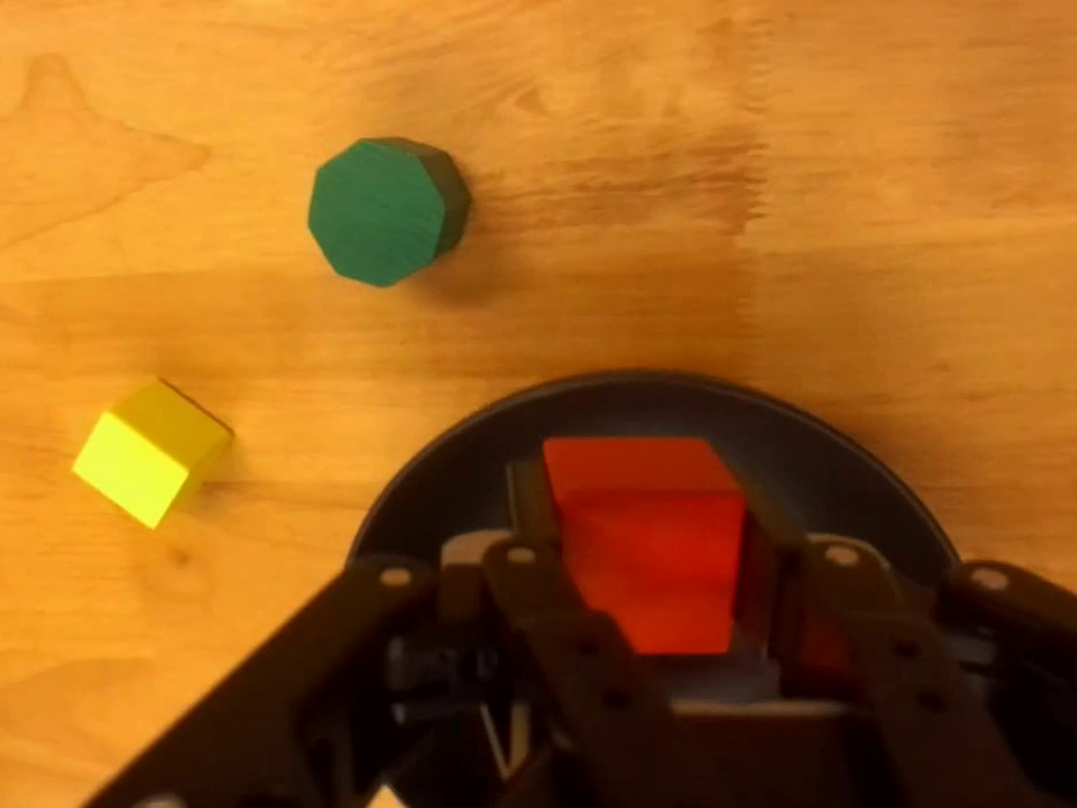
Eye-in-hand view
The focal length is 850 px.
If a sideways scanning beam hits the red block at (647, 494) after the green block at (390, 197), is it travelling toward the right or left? right
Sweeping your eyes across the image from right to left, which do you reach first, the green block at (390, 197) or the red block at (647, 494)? the red block
